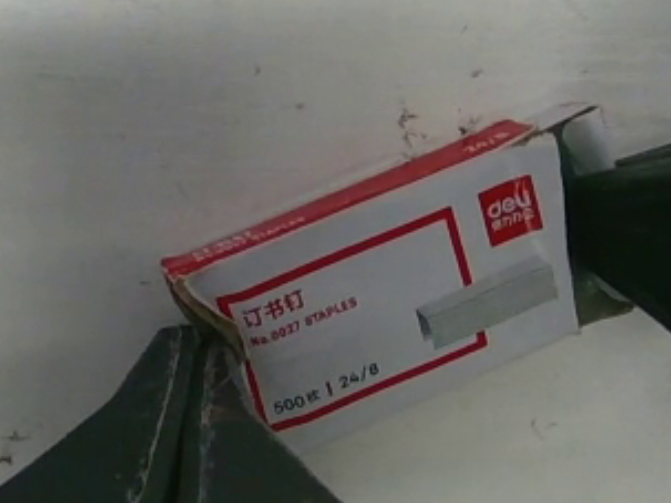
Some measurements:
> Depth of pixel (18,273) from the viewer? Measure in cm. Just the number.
13.7
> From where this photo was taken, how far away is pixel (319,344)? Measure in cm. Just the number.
14.7
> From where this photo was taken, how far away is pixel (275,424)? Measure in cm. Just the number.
14.9
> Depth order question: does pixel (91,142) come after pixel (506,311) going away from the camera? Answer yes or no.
no
